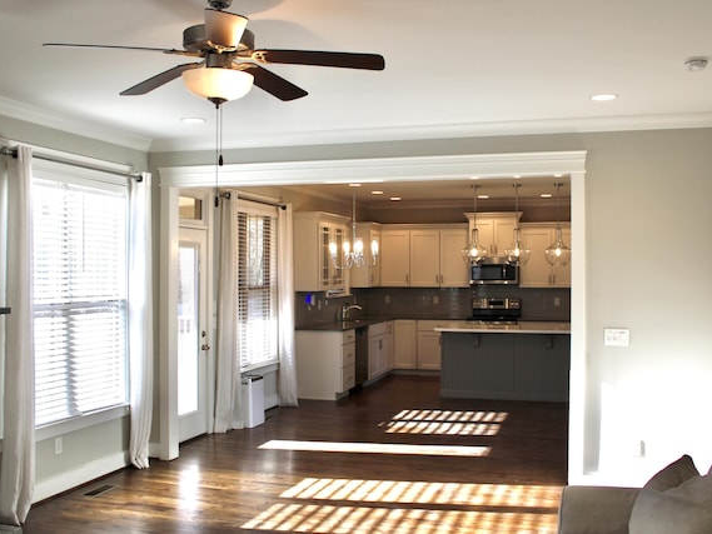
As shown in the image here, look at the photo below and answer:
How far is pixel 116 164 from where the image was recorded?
5707 millimetres

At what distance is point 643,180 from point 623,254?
0.54m

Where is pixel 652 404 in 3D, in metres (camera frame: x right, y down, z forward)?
(2.09, 0.97, 4.99)

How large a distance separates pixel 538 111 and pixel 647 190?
3.23 feet

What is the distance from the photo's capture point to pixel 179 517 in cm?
463

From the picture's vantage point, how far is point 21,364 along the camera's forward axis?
15.1 feet

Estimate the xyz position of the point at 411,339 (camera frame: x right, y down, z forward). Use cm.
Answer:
(87, 114, 1126)

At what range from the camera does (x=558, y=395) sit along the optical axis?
341 inches

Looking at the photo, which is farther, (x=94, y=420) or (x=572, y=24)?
(x=94, y=420)

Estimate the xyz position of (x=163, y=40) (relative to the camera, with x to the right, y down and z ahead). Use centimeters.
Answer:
(-92, -108, 344)

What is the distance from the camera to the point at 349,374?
9114 millimetres

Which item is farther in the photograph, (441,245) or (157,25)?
(441,245)

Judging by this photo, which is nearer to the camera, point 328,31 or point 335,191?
point 328,31

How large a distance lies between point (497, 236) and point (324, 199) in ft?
8.81

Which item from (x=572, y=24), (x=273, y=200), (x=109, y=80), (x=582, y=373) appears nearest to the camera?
(x=572, y=24)

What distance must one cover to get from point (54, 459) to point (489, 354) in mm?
5361

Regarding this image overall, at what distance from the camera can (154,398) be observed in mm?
6140

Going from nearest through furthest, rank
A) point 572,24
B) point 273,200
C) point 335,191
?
point 572,24 → point 273,200 → point 335,191

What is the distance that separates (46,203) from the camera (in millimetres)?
5009

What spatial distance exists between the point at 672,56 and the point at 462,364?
5.88 meters

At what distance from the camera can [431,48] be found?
3479mm

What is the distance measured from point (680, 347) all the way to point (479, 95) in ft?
7.46

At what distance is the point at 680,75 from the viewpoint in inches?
155
